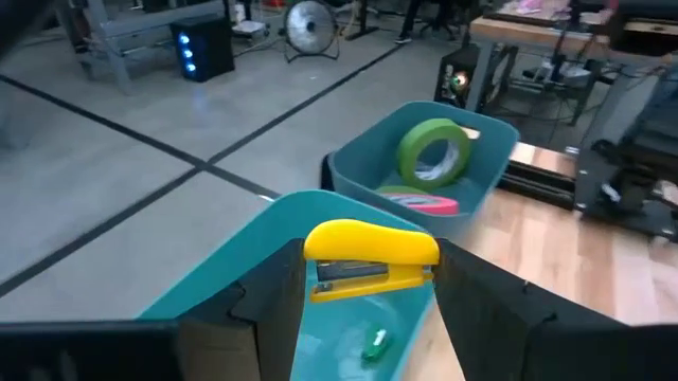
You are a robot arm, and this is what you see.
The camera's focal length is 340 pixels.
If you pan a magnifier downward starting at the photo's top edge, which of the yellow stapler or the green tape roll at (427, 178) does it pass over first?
the green tape roll
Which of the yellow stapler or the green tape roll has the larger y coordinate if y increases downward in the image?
the yellow stapler
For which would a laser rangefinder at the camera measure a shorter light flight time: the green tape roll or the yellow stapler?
the yellow stapler
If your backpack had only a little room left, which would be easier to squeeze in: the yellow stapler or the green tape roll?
the yellow stapler
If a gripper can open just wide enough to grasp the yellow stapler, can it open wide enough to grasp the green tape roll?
no
